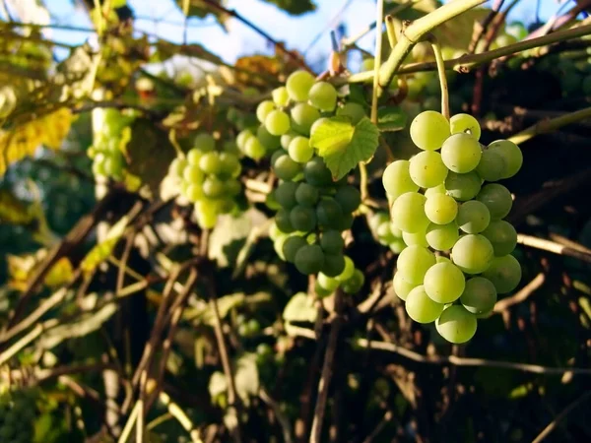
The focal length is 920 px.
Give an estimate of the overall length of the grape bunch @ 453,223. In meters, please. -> 0.105
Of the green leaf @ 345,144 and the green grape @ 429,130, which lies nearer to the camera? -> green grape
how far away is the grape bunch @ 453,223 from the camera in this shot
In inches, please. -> 16.9
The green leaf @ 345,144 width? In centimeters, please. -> 3.5
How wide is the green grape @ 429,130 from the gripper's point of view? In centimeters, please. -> 1.8
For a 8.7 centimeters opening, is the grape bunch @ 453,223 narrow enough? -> yep
